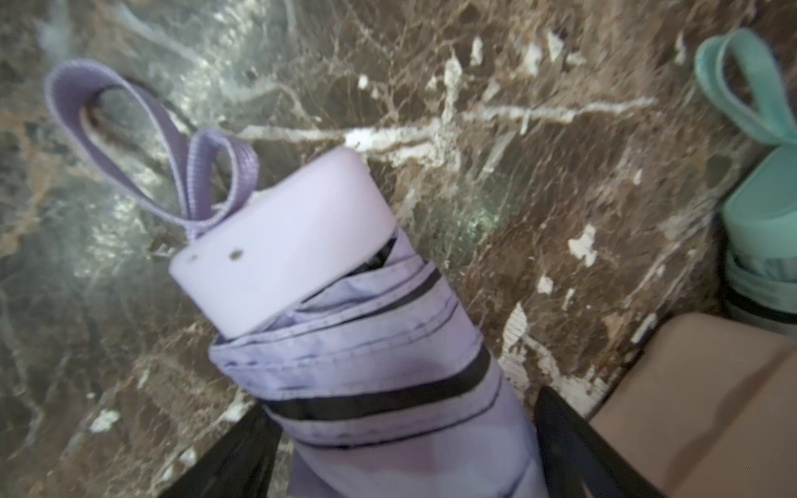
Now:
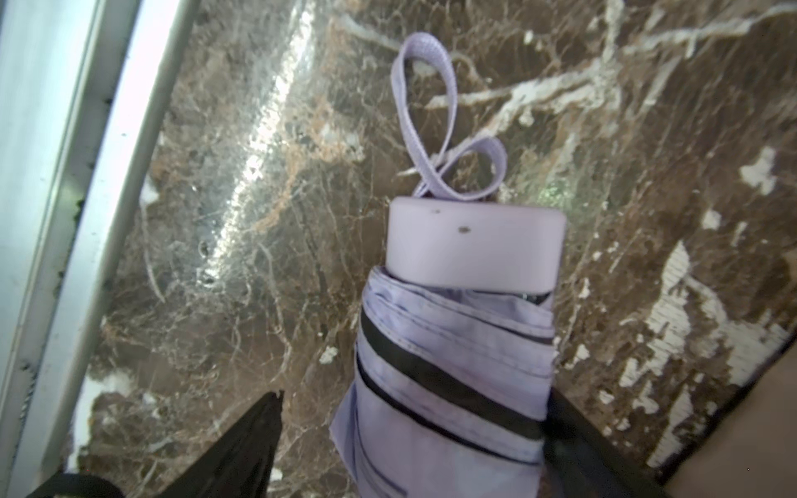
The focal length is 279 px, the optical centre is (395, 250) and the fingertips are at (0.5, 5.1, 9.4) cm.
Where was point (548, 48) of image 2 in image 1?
[384, 98]
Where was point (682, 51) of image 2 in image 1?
[517, 127]
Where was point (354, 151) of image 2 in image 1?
[138, 172]
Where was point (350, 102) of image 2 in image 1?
[131, 113]
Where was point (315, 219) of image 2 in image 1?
[78, 251]
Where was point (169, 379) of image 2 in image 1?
out of view
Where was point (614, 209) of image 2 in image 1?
[456, 268]
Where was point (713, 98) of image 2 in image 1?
[544, 175]
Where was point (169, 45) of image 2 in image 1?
out of view
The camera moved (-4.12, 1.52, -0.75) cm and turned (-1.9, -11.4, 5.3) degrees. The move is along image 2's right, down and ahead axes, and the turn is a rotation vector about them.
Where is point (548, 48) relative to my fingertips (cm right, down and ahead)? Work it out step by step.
In image 1: (384, 98)
Lens distortion: small
Without the rotation = (384, 98) rotated by (1.9, 11.4, -5.3) degrees = (425, 84)
Disparity in x = 425 - 548 = -123 px
Pixels from centre = 425 - 395 = 30 px
Depth = (focal length · move right - pixels from centre · move ahead) / disparity = (279 · (-4.12) - 30 · (-0.75)) / (-123) = (-1149.48 - (-22.5)) / (-123) = -1126.98 / (-123) = 9.2 cm
Right of the camera ≈ 5.0 cm
Down from the camera ≈ -6.2 cm
Offset = (right, down, depth) - fingertips = (5.0, -6.2, 9.2) - (0.5, 5.1, 9.4) = (4.5, -11.3, -0.2) cm
Would the fingertips close on that exact spot? no
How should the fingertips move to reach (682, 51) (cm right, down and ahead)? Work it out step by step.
In image 1: (517, 127)
Lens distortion: small
Without the rotation = (517, 127) rotated by (1.9, 11.4, -5.3) degrees = (579, 86)
Disparity in x = 579 - 682 = -103 px
Pixels from centre = 579 - 395 = 184 px
Depth = (focal length · move right - pixels from centre · move ahead) / disparity = (279 · (-4.12) - 184 · (-0.75)) / (-103) = (-1149.48 - (-138)) / (-103) = -1011.48 / (-103) = 9.8 cm
Right of the camera ≈ 10.1 cm
Down from the camera ≈ -6.5 cm
Offset = (right, down, depth) - fingertips = (10.1, -6.5, 9.8) - (0.5, 5.1, 9.4) = (9.6, -11.6, 0.4) cm
Would the fingertips close on that exact spot? no
